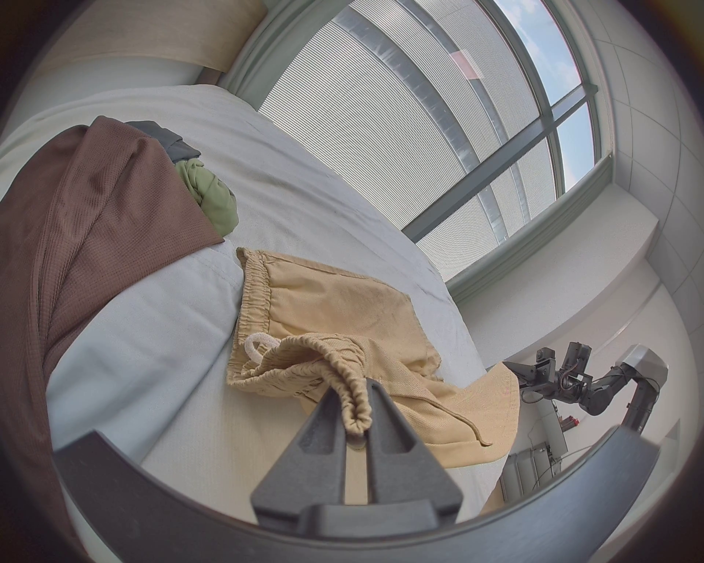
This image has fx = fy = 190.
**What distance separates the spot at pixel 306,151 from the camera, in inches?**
Around 30.9 in.

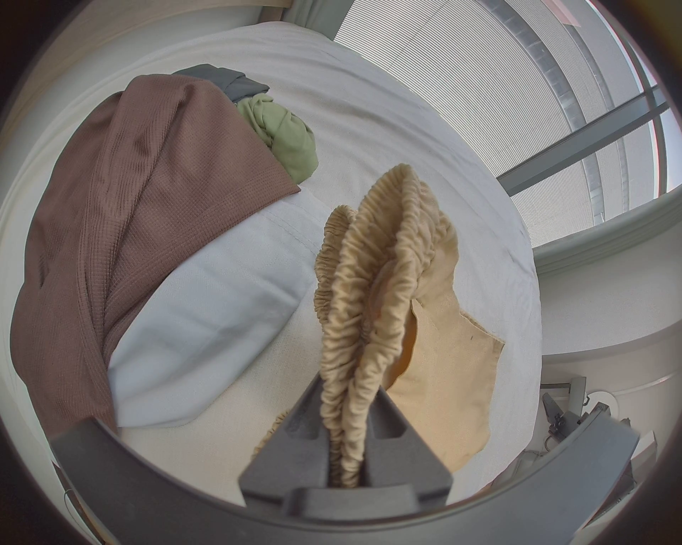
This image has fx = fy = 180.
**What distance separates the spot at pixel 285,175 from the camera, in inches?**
Around 6.3 in.

